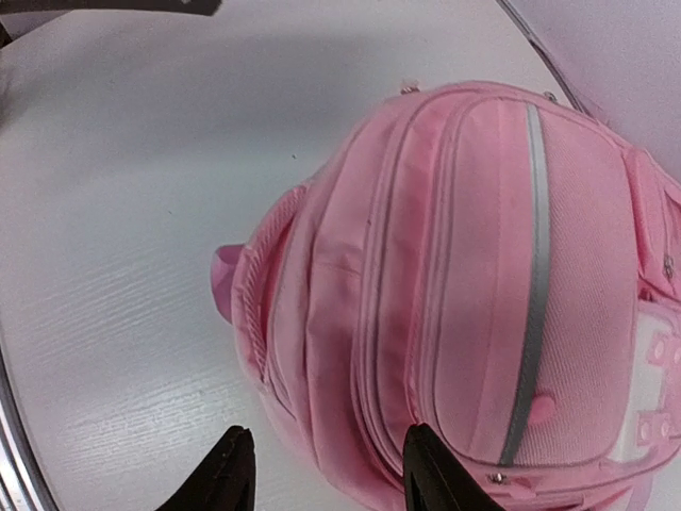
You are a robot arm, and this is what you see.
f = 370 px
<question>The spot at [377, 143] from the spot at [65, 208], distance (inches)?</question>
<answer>About 11.2 in apart.</answer>
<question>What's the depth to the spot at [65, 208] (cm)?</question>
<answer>It's 27.7 cm away.</answer>
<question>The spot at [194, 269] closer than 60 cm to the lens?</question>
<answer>Yep.</answer>
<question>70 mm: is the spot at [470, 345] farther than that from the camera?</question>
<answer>Yep.</answer>
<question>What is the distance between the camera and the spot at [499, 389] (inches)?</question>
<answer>6.3 in.</answer>
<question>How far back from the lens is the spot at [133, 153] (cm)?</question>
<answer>Estimated at 29.7 cm.</answer>
